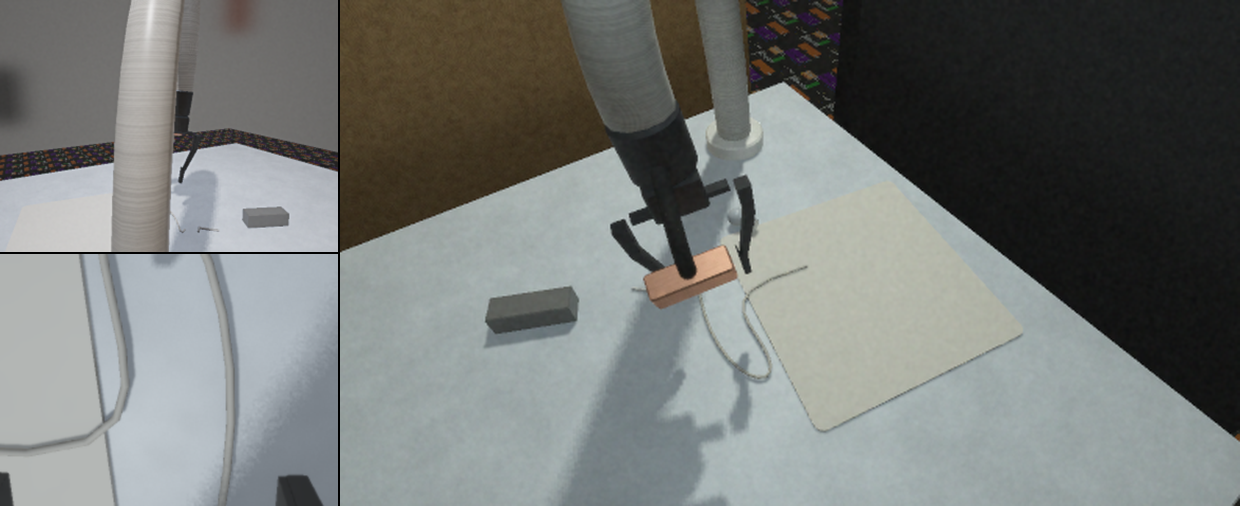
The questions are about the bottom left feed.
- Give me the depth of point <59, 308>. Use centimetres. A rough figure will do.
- Point <59, 308> appears at a camera distance of 18 cm.
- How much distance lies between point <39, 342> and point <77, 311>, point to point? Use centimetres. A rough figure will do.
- The 3D distance between point <39, 342> and point <77, 311> comes to 2 cm.
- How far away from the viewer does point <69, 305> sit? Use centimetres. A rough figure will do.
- As far as I can tell, point <69, 305> is 18 cm from the camera.
